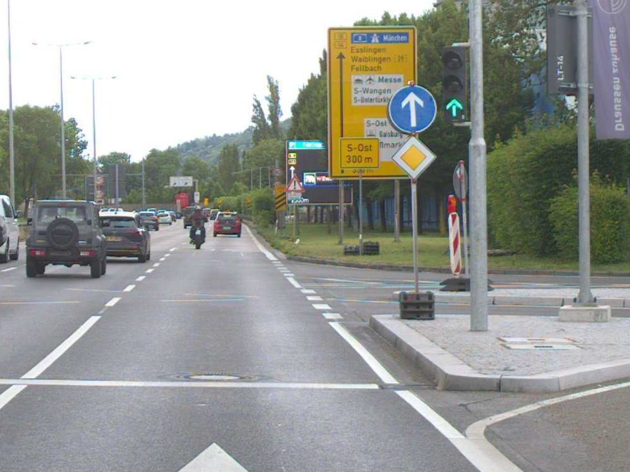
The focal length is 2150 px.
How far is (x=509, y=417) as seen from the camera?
53.2 feet

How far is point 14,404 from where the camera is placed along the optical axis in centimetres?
1664

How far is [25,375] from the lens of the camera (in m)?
19.5

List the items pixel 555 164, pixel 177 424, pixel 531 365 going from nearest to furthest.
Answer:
pixel 177 424 → pixel 531 365 → pixel 555 164

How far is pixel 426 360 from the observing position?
22136 millimetres

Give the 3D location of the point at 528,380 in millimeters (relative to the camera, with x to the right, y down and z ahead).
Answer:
(1793, 1215, 18171)

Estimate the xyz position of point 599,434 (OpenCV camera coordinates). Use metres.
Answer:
(1.99, 1.38, 15.13)

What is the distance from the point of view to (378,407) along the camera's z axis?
16960 mm

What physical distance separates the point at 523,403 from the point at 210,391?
2821 mm

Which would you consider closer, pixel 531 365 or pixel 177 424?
pixel 177 424

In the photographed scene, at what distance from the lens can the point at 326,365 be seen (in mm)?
21363

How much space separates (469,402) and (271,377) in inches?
123

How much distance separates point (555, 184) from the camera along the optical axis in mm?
55676

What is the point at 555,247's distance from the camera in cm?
5686

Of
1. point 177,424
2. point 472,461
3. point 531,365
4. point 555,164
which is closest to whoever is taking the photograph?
point 472,461

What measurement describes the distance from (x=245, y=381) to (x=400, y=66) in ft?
195

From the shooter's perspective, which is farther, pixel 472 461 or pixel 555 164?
pixel 555 164

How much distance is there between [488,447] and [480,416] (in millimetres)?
2004

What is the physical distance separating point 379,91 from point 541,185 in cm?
2231

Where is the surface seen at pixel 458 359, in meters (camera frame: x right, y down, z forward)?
(1.36, 1.16, 20.34)

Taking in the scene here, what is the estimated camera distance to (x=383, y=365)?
2145 cm

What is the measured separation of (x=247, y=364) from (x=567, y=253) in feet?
118
